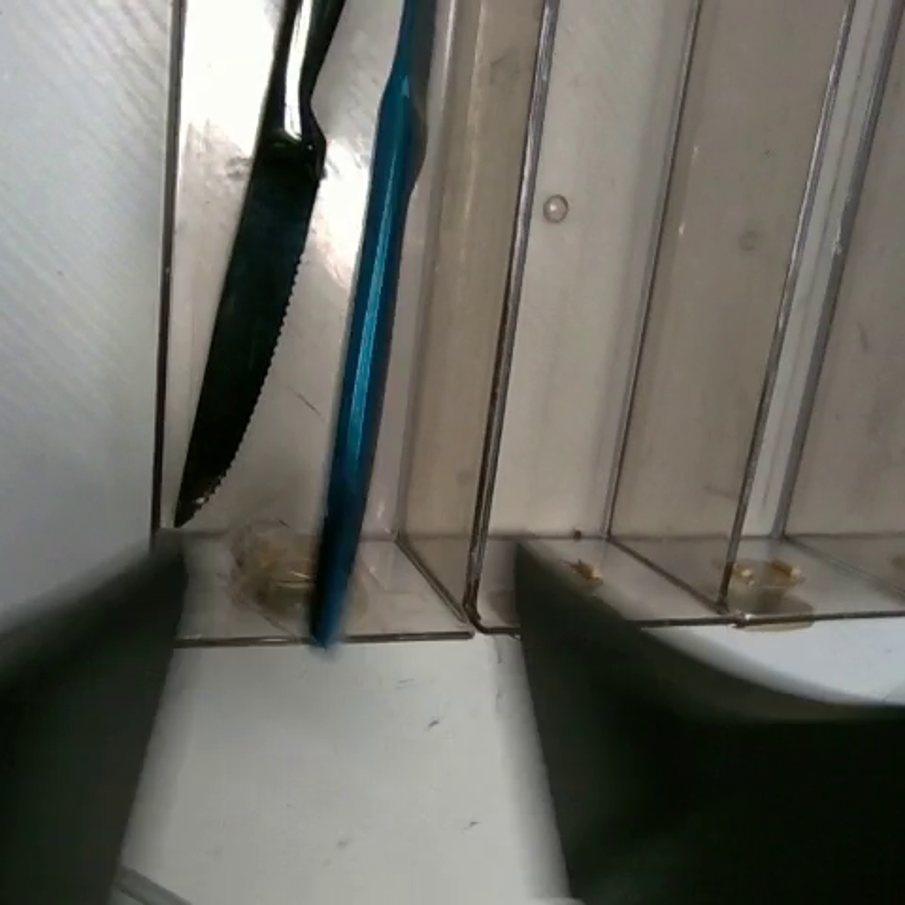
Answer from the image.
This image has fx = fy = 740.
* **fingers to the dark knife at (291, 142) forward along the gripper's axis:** 4.5 in
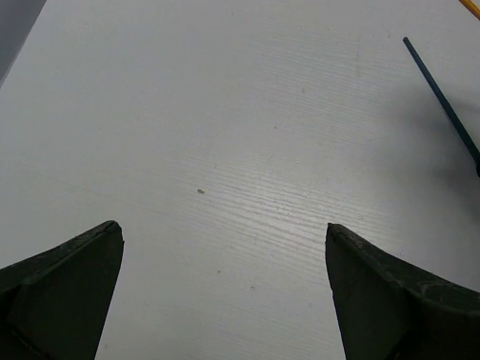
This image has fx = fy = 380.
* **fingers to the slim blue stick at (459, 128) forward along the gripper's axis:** 8.2 in
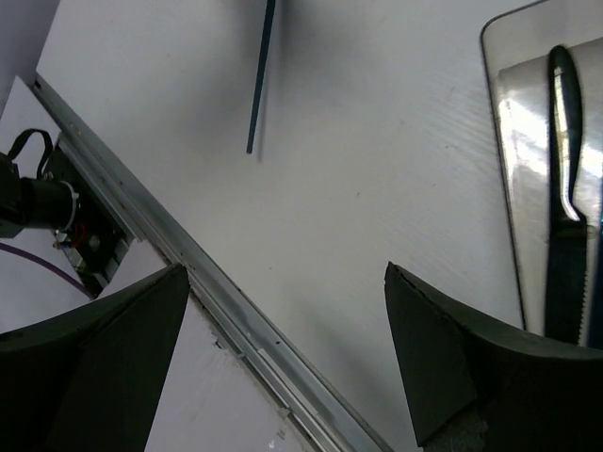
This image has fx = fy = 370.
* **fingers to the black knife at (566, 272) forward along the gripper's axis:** 1.4 in
